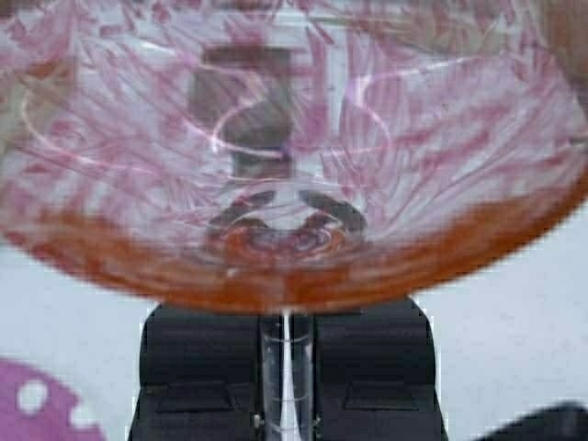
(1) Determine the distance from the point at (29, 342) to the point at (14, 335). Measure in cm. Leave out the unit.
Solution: 1.2
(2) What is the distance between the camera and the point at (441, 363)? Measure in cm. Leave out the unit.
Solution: 38.3
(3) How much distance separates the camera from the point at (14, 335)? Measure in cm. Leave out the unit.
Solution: 38.1
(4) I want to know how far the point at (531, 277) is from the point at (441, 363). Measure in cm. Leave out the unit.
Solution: 12.7
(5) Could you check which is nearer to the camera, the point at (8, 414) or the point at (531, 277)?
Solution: point at (8, 414)
